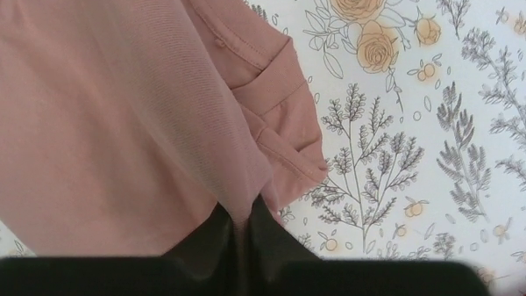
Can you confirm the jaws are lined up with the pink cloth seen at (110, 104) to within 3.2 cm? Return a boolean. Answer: False
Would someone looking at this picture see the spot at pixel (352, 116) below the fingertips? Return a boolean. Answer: False
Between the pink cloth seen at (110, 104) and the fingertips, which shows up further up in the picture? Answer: The pink cloth seen at (110, 104)
